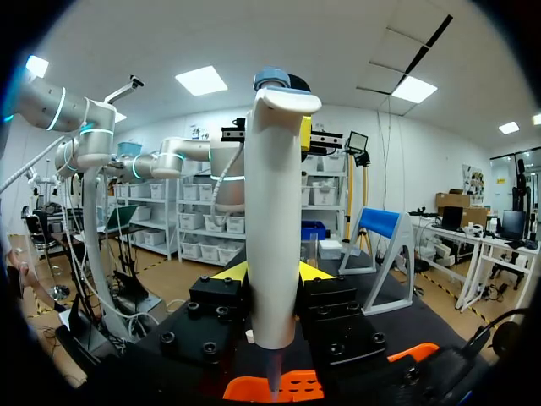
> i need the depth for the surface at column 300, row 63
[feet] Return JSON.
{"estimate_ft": 5.4}
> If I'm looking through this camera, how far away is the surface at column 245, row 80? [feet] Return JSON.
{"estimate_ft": 6.8}
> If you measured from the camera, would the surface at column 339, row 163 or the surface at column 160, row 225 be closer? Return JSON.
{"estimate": "surface at column 339, row 163"}
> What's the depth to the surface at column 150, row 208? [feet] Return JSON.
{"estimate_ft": 9.3}
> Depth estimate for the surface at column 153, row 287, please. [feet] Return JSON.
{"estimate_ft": 4.9}
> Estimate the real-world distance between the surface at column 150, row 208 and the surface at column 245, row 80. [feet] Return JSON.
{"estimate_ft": 9.2}
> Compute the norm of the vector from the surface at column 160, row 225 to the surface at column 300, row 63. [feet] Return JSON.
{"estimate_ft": 10.2}
